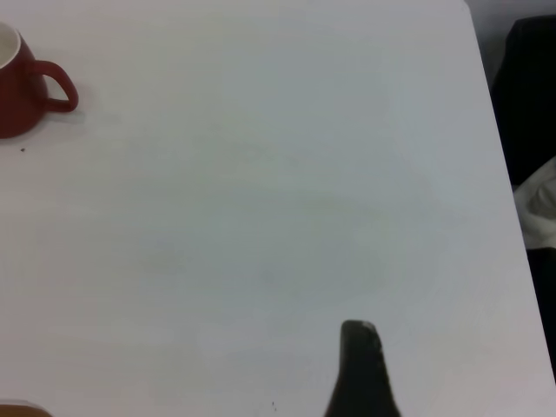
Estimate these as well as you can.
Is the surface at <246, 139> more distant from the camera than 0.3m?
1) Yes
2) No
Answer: 1)
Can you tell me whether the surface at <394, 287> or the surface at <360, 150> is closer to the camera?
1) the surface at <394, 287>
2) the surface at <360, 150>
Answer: 1)
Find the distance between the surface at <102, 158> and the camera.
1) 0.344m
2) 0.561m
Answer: 2)
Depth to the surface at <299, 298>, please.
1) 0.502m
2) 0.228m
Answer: 1)
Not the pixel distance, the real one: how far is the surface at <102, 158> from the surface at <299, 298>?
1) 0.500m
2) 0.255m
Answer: 2)
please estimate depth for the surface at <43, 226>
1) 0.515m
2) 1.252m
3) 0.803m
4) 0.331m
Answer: 1)
